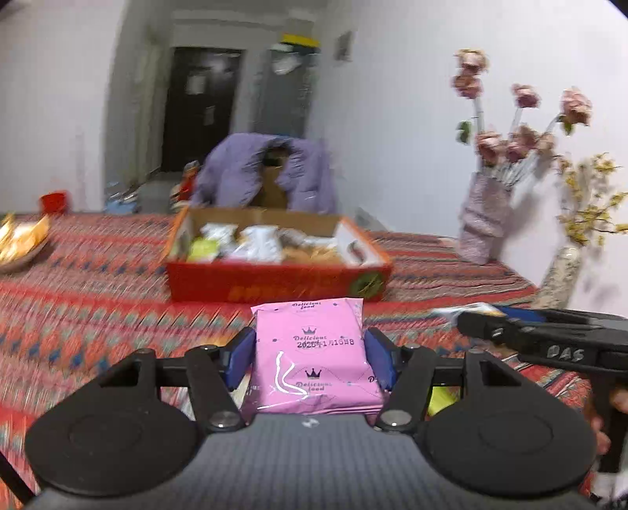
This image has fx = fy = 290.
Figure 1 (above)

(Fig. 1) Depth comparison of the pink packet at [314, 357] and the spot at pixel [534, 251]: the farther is the spot at pixel [534, 251].
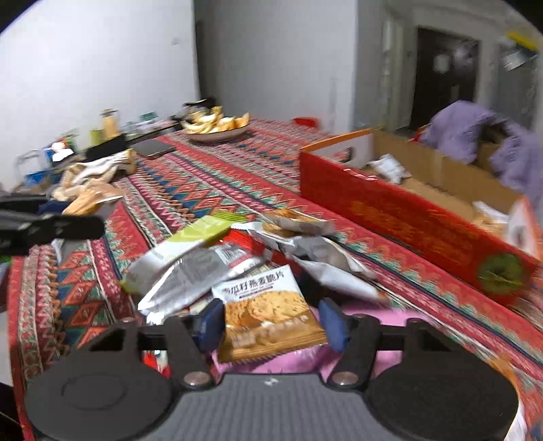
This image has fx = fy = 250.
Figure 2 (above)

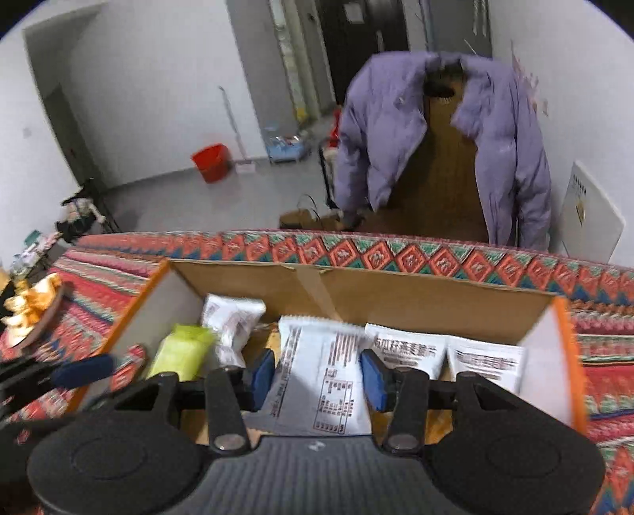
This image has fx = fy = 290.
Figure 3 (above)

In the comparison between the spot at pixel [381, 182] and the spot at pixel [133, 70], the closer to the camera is the spot at pixel [381, 182].
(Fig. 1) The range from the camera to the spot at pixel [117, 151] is 238.1 centimetres.
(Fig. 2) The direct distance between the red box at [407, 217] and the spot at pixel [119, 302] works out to 31.0 centimetres.
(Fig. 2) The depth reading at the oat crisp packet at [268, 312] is 13.4 centimetres.
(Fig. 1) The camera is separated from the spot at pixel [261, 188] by 125.3 centimetres.
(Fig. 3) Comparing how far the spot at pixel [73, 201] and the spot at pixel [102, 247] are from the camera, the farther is the spot at pixel [73, 201].
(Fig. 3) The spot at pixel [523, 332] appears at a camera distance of 17.9 centimetres.
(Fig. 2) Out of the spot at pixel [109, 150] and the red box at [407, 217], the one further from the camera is the spot at pixel [109, 150].
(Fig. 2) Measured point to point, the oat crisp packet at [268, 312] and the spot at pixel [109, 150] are 175.8 centimetres apart.
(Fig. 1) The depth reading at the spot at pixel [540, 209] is 61.2 centimetres.
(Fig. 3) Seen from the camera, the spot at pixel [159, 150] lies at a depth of 261.0 centimetres.
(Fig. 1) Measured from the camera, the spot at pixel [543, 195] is 59.9 centimetres away.
